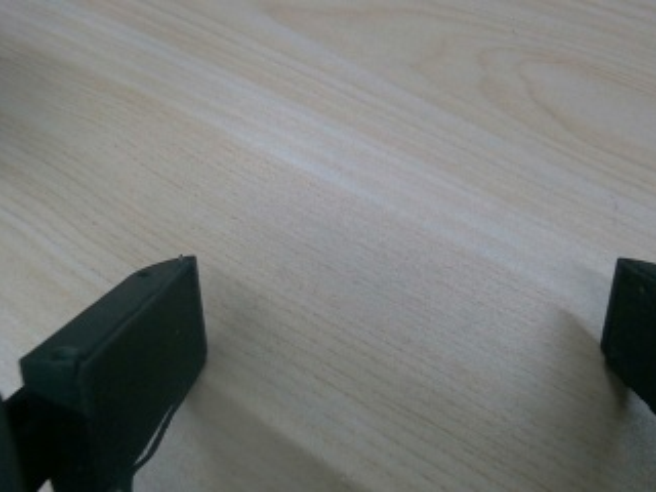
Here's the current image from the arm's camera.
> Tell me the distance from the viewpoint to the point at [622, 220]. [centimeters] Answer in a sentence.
The distance from the camera to the point at [622, 220] is 10.9 centimeters.
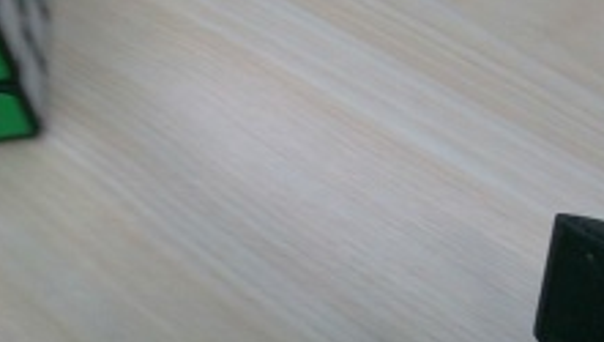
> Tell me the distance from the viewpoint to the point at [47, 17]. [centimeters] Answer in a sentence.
The distance from the camera to the point at [47, 17] is 15.8 centimeters.
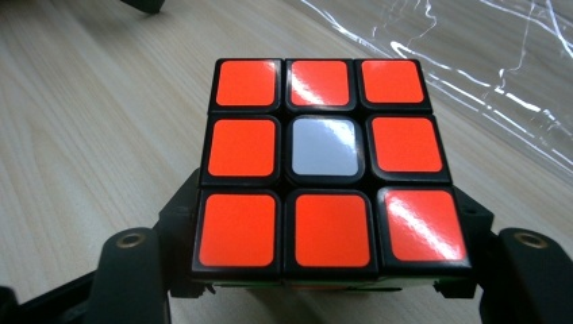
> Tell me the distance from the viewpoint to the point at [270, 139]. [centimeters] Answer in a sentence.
The distance from the camera to the point at [270, 139] is 7.1 centimeters.
